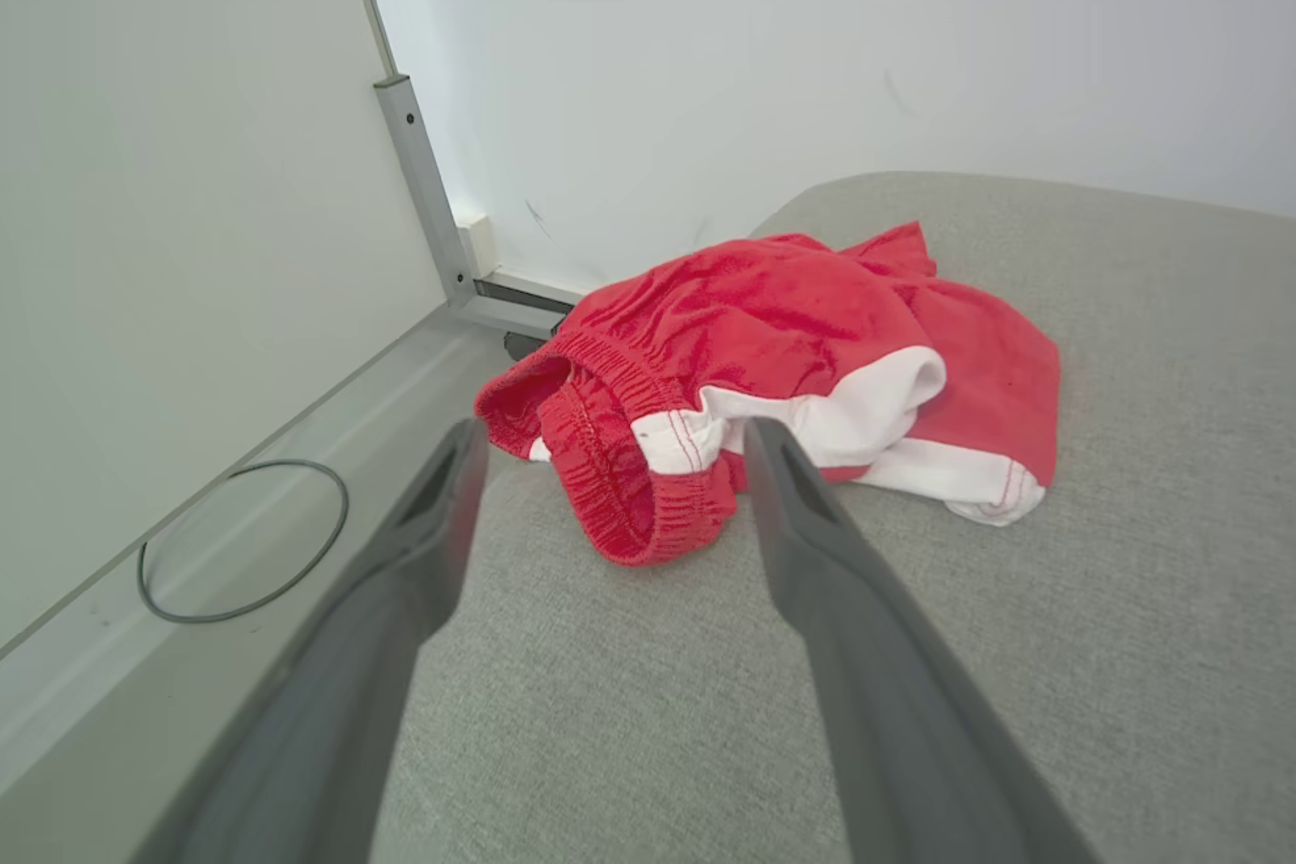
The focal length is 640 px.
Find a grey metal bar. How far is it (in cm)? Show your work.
Position in the image: (402, 113)
Edge pixels: (390, 77), (465, 304)
Size in pixels = sqrt((465 - 390)**2 + (304 - 77)**2) = 239 px
Real size ~ 28.4 cm
Depth = focal length * real size / size in pixels = 640 * 28.4 / 239 = 76.1 cm
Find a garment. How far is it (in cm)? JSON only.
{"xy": [799, 334], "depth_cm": 25.9}
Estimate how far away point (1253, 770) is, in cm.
14.8
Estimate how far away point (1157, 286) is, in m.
0.288
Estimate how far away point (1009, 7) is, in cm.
46.2
